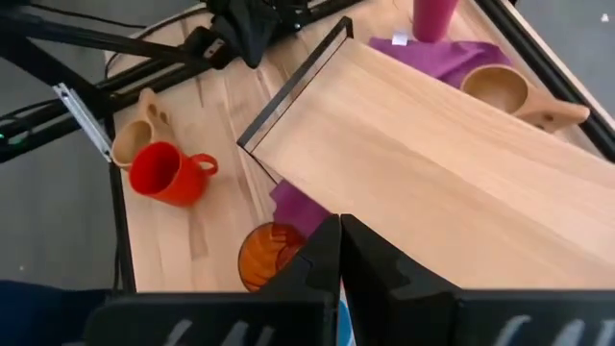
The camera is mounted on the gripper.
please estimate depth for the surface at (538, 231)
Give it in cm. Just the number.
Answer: 28.5
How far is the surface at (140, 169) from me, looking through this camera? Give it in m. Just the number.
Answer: 0.483
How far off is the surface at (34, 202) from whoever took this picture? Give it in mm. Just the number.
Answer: 1664
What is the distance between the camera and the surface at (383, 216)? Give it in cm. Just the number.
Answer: 31.8
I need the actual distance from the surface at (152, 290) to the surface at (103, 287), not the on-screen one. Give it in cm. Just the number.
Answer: 122.0
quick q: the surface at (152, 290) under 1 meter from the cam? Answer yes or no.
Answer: Yes.
